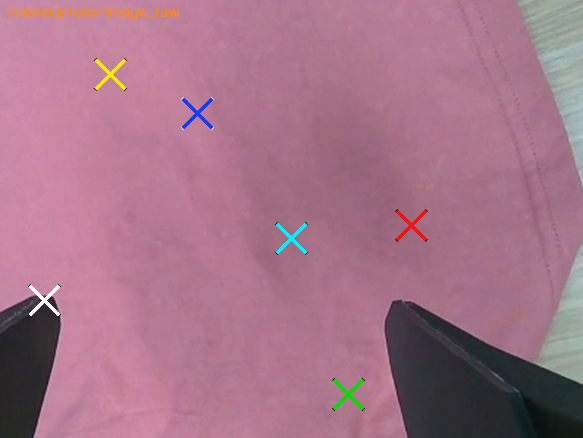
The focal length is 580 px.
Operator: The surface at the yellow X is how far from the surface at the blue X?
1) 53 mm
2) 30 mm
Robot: 1
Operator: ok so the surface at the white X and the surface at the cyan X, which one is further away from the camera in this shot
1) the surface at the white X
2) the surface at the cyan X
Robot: 2
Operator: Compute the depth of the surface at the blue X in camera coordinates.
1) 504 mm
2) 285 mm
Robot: 2
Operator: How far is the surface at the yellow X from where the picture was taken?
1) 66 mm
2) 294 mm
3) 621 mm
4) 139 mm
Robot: 2
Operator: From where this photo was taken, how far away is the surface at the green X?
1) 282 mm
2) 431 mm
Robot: 1
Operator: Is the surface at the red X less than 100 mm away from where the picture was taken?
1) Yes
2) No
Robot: 2
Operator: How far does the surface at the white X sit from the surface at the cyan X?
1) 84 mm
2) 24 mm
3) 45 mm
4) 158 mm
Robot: 4
